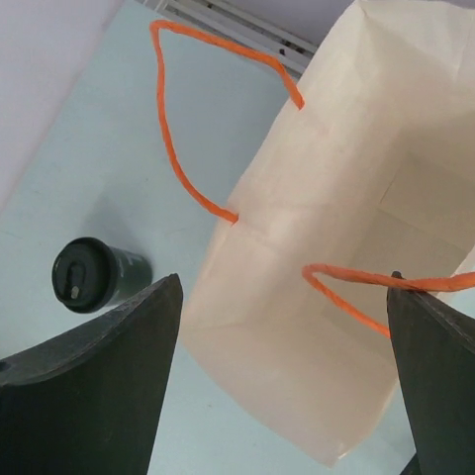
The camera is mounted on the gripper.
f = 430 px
The gap between the jaw tips and the cup at x=96, y=275 is about 38.8 cm.
